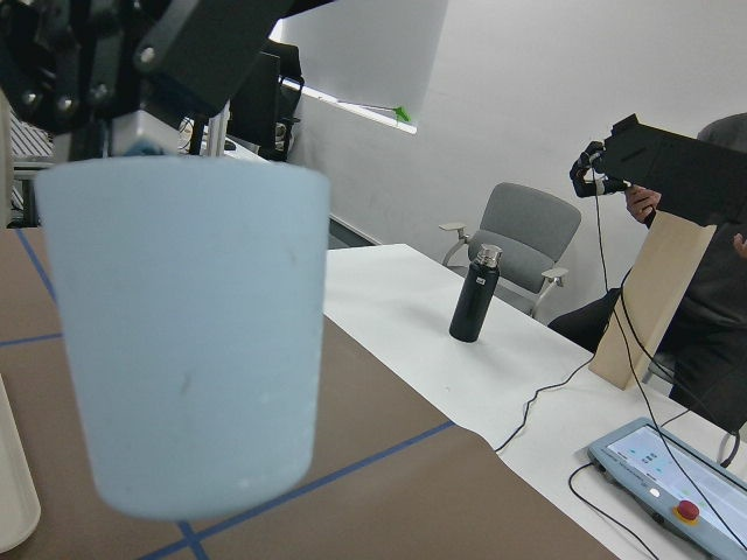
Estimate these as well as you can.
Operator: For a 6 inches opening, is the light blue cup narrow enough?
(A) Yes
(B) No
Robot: A
